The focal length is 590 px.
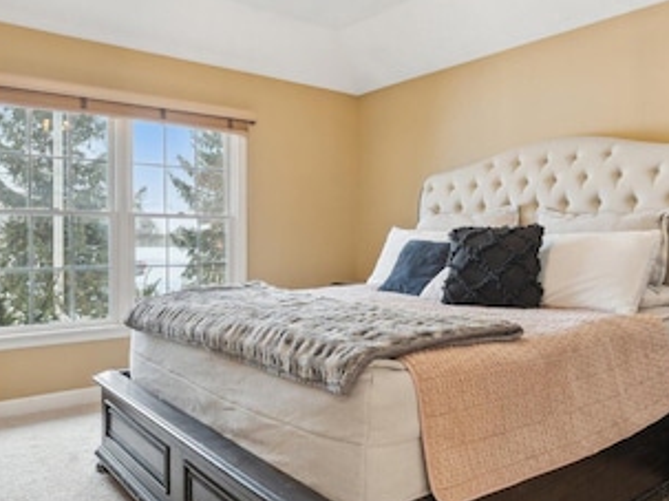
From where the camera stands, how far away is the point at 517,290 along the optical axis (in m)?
2.71

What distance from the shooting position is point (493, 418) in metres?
1.68

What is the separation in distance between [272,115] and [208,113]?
0.58 m

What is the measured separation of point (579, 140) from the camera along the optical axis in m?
3.37

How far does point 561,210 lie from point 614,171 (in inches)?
15.3

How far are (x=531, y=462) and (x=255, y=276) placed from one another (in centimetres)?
333

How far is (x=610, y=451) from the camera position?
2071 mm

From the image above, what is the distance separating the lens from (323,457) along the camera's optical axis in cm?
162

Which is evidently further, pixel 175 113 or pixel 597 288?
pixel 175 113

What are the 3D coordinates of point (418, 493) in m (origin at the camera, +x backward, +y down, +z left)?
(-1.56, 0.64, -0.23)

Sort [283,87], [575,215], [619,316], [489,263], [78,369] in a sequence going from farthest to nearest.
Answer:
[283,87] → [78,369] → [575,215] → [489,263] → [619,316]

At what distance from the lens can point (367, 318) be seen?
1995 mm

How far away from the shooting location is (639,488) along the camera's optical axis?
221 centimetres

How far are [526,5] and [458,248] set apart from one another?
5.75 feet

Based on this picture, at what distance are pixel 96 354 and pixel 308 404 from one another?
295 centimetres

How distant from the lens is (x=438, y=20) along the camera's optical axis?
4.07 m

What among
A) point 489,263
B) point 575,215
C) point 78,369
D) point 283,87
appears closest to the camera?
point 489,263

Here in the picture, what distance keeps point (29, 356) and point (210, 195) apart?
5.32 ft

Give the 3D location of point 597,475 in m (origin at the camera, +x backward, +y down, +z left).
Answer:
(-2.02, 0.79, -0.94)

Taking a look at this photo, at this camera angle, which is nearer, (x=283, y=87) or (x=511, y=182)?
(x=511, y=182)

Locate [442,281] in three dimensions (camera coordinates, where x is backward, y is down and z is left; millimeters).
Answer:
(-3055, 158, -583)

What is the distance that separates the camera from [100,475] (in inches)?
115

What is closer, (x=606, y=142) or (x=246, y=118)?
(x=606, y=142)
